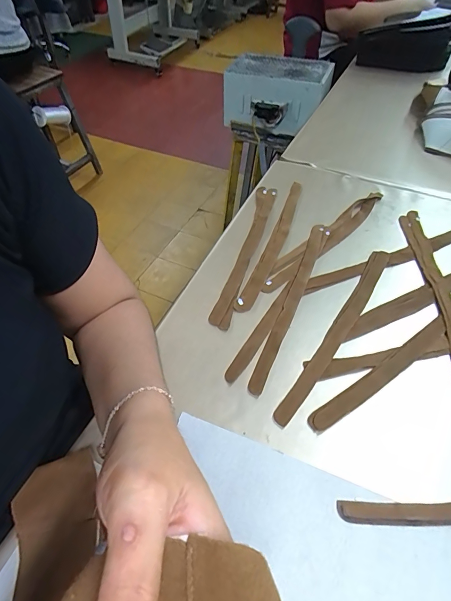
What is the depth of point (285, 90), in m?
1.080
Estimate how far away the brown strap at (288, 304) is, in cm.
49.2
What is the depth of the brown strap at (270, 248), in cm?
56.9
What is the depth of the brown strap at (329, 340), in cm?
46.2
